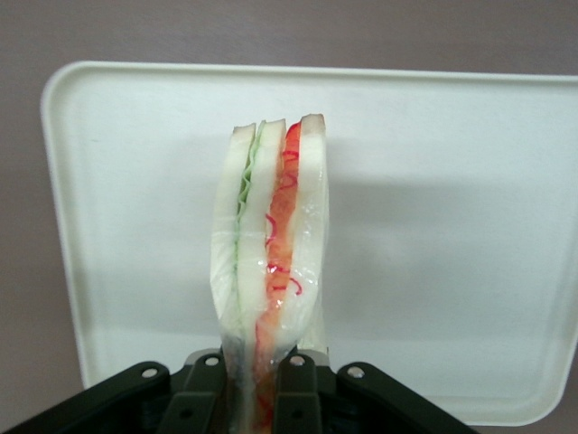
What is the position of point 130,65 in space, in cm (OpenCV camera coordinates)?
(-10.3, -10.0, 22.3)

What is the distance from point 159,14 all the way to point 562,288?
342 millimetres

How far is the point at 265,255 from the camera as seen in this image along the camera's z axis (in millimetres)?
128

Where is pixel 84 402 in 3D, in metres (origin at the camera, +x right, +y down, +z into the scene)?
(-0.057, 0.050, 0.096)

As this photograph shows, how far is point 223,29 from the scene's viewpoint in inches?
8.62

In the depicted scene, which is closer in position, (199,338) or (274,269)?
(274,269)

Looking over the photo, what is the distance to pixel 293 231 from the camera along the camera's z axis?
13.1 centimetres

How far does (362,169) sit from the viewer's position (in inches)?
9.43

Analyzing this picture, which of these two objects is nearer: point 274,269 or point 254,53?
point 274,269

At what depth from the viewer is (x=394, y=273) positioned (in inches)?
10.23

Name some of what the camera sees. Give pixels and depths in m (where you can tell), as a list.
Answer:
- clear-wrapped sandwich (272, 245)
- tray (451, 227): 0.250 m

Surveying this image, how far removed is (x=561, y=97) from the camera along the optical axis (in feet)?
0.746

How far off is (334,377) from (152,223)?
0.186 m

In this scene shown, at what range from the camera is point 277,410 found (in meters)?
0.087

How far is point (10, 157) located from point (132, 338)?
157mm

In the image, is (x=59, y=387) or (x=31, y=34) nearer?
(x=31, y=34)

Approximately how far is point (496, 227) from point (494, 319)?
0.075m

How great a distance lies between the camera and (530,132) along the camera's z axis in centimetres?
23.3
